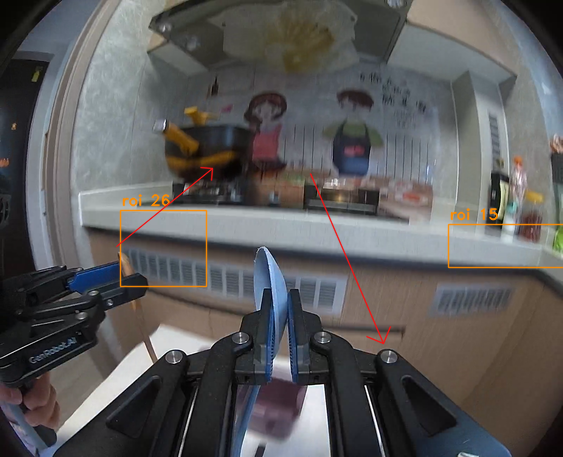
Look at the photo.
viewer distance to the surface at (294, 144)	34 in
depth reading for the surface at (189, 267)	18 in
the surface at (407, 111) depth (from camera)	28 in
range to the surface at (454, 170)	29 in
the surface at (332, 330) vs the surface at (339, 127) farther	The surface at (339, 127)
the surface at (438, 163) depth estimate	29 in
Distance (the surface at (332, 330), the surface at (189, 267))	13 in
